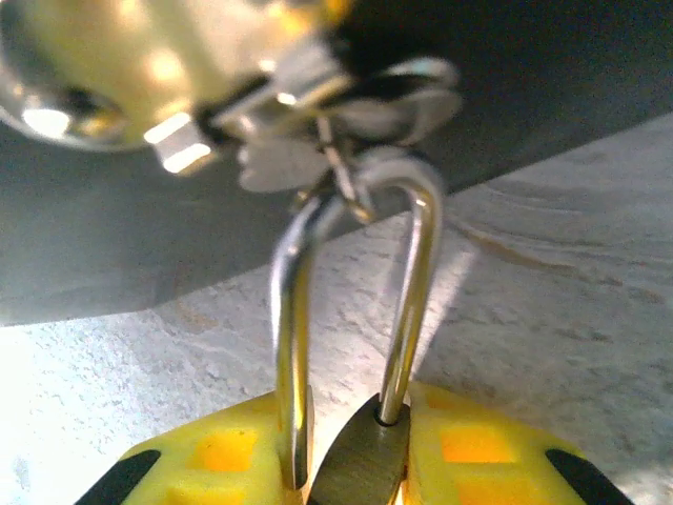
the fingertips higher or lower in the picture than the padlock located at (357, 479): Higher.
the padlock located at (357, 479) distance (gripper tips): 2.5 cm.
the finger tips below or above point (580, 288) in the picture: Below.
